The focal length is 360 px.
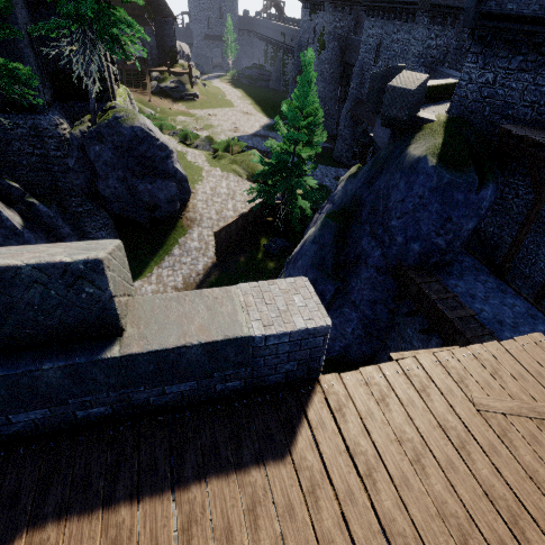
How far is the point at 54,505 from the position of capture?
11.2 ft

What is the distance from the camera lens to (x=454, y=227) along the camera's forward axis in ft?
45.3

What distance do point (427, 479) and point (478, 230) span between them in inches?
623

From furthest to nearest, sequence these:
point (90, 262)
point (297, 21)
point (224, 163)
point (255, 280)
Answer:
point (297, 21), point (224, 163), point (255, 280), point (90, 262)

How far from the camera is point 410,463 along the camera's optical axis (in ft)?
12.6

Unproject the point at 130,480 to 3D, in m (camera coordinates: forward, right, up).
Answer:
(3.62, -1.44, -2.14)

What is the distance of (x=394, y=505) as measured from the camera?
3.45 meters

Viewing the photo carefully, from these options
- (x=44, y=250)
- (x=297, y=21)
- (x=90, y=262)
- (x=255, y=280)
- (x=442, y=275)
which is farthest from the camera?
(x=297, y=21)

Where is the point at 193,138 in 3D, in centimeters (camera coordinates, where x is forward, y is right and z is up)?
(3756, -764, 1308)

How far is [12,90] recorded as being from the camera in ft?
52.8

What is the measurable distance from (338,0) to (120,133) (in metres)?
37.3

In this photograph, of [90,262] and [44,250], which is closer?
[90,262]

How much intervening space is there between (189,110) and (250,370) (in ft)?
184

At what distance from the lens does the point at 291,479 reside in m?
3.65

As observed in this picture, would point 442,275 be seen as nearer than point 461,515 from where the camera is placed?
No

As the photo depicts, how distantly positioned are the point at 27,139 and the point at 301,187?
15022 millimetres

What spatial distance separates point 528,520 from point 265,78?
3311 inches

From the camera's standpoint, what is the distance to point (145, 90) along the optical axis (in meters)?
53.7

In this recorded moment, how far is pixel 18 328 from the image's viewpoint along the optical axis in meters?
3.53

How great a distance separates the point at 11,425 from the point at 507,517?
525 cm

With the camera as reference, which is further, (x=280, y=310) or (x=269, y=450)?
(x=280, y=310)

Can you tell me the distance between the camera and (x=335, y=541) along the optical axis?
3.18m

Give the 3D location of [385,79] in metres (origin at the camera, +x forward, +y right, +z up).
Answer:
(19.00, 5.91, 9.85)
